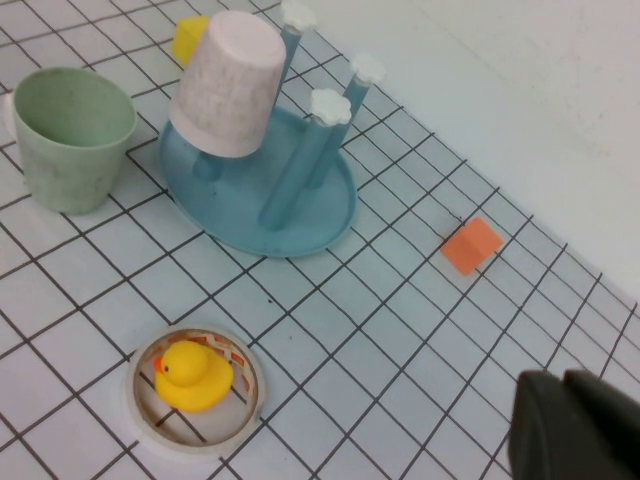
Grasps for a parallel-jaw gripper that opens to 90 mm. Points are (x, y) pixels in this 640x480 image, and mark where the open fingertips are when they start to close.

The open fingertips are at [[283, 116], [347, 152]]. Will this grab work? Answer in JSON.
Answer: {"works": true}

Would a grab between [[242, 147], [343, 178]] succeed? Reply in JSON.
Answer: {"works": false, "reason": "misses"}

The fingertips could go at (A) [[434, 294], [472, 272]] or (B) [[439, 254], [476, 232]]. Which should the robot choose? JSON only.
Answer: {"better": "B", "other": "finger_hits_object"}

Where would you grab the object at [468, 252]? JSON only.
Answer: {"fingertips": [[445, 230], [488, 273]]}

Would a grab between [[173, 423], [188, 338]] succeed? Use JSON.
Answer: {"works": true}

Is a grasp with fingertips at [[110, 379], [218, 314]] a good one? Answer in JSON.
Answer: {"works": false, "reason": "slips"}

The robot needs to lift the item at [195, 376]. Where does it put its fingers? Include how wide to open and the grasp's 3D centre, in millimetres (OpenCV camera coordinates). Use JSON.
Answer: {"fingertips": [[137, 418], [244, 347]], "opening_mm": 87, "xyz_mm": [-78, 88, 401]}

